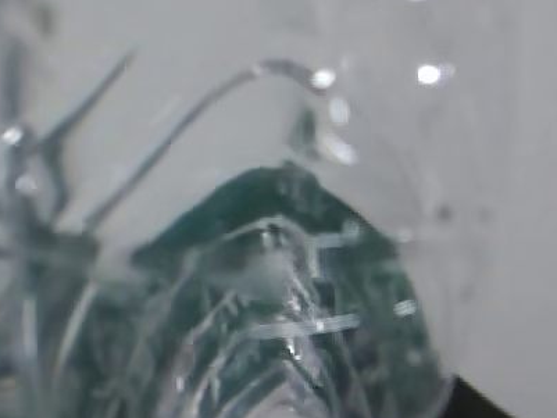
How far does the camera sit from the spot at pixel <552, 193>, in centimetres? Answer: Roughly 30.0 cm.
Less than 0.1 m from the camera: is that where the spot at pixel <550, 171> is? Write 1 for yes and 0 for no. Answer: 0
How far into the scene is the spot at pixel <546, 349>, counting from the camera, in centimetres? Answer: I'd say 28.2 cm.
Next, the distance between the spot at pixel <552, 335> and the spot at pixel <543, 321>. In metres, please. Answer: Straight line: 0.006 m.
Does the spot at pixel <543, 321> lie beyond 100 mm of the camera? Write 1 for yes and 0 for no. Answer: 1
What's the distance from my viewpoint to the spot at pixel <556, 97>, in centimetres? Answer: It's 31.2 cm away.
